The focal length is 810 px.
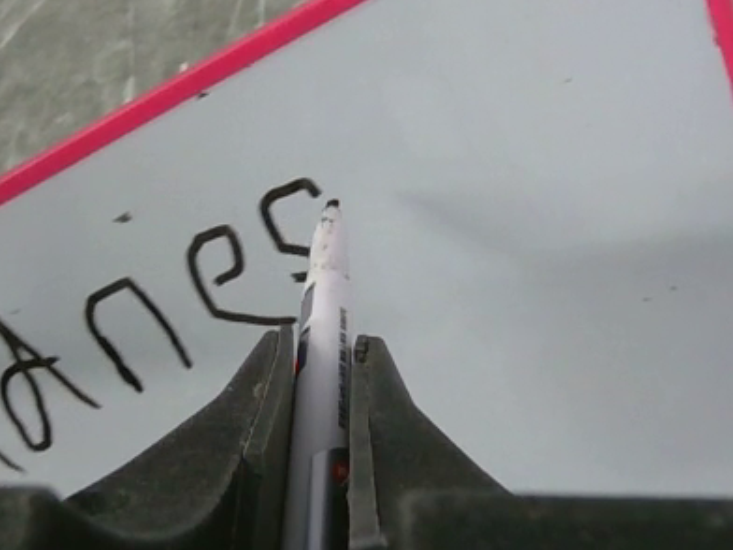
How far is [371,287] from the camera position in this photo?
22.3cm

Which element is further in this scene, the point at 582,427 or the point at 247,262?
the point at 582,427

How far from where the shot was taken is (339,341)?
0.457ft

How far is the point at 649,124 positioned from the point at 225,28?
14.78 inches

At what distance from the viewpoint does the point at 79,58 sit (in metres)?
0.555

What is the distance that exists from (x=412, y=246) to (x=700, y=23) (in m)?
0.090

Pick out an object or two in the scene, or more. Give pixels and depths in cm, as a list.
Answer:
- thin marker (316, 311): 14.7 cm

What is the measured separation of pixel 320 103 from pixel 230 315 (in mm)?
66

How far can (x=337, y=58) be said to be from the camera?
197mm

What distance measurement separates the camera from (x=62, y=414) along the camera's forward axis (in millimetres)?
240

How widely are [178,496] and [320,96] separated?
141mm

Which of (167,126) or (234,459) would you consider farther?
(167,126)

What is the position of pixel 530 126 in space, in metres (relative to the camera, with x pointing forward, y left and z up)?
(0.204, -0.041, 0.038)

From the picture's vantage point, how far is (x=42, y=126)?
546 mm

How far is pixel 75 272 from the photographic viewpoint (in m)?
0.218

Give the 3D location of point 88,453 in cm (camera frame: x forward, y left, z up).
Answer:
(24.7, 8.5, -5.4)

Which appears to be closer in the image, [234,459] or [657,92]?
[234,459]

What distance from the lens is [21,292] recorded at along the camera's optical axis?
0.720ft
